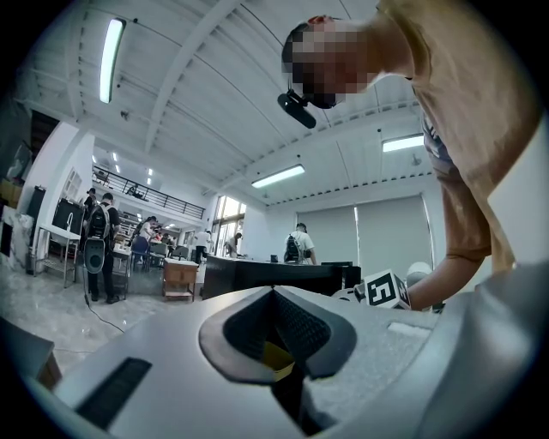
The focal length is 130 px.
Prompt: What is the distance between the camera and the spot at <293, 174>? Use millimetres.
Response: The depth is 2225 millimetres.

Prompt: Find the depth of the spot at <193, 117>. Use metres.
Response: Looks like 1.47 metres.

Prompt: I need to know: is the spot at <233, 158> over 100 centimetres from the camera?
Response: Yep

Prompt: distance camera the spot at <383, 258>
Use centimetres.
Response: It's about 261 centimetres away.

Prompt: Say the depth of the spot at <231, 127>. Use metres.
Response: 1.71 metres, roughly.

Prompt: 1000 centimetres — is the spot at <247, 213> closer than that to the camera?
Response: Yep

